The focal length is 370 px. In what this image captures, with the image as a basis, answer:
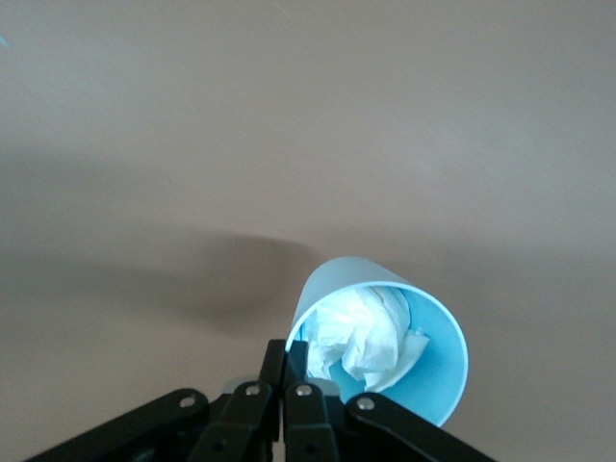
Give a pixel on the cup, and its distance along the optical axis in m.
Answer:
(423, 370), 0.181 m

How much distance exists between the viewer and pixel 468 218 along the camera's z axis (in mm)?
295

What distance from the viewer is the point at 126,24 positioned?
242 millimetres

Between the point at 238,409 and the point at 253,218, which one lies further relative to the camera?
the point at 253,218

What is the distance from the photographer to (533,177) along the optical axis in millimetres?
295

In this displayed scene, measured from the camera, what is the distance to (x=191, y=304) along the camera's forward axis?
0.926 feet

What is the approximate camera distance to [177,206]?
0.267 meters

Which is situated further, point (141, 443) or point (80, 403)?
point (80, 403)

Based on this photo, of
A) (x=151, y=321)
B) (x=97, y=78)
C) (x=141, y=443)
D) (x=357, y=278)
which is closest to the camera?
(x=141, y=443)

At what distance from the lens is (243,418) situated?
0.103 meters

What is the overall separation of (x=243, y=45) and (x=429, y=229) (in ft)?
0.628

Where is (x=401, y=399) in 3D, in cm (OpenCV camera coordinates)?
(4.3, 7.9, 17.7)

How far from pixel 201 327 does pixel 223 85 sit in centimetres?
17.9

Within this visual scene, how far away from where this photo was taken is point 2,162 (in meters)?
0.248

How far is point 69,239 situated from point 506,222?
0.332 m

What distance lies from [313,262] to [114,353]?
0.548ft

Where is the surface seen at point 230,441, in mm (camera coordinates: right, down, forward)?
(-20, 50, 90)

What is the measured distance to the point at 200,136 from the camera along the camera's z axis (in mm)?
261
